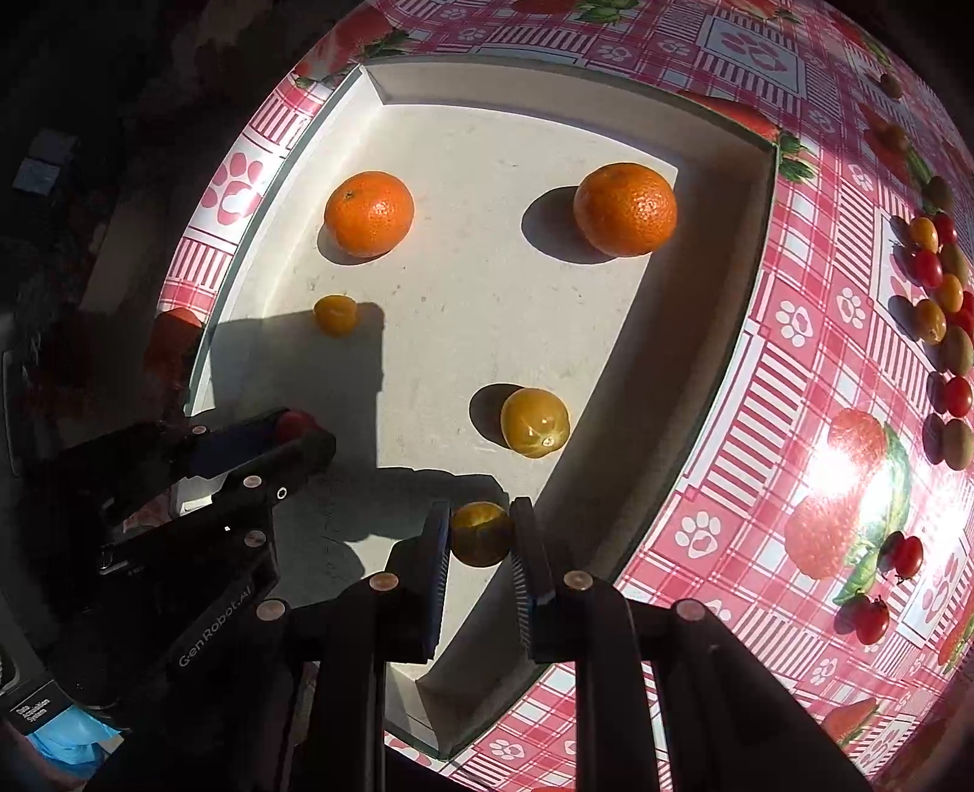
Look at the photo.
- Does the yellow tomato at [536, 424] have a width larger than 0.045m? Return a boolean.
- false
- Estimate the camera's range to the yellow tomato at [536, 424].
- 12cm
